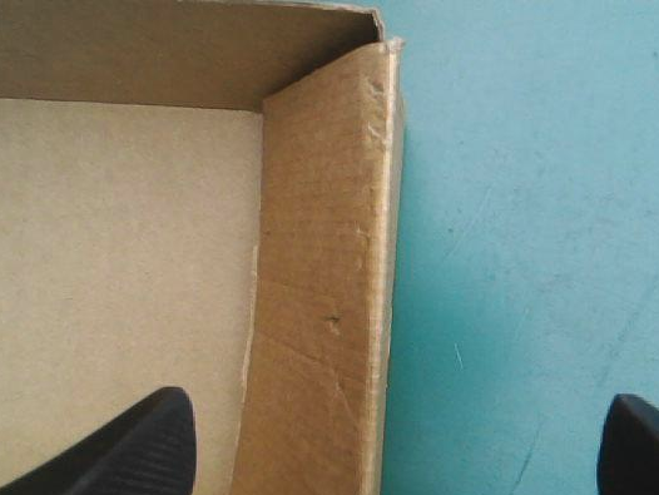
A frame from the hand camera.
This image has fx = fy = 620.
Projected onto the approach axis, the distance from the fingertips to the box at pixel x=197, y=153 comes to 17.9 cm.
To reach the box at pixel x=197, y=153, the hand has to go left.
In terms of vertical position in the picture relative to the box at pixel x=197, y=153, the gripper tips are further down.
